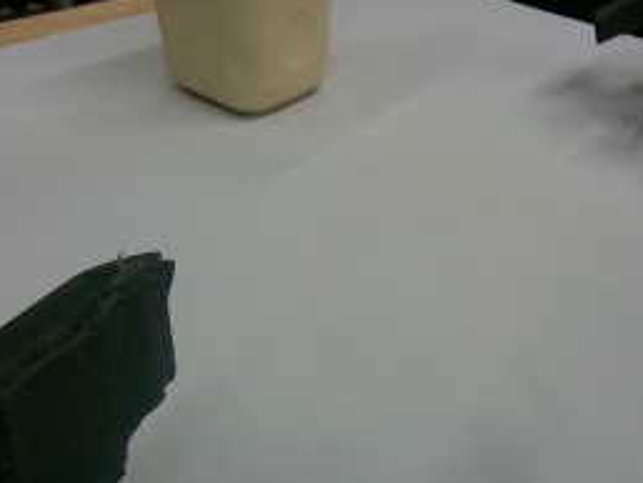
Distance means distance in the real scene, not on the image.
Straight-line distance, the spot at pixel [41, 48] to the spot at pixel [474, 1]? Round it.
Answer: 0.40 meters
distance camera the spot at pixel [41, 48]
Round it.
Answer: About 0.40 meters from the camera.
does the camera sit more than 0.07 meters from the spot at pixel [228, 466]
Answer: Yes
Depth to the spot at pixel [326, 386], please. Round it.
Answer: 0.19 meters.
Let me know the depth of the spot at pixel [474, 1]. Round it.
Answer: I'd say 0.56 meters.
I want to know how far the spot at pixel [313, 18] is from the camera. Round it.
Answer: I'd estimate 0.33 meters.
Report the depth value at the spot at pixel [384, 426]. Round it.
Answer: 0.18 meters.
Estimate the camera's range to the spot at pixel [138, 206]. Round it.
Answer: I'd say 0.27 meters.
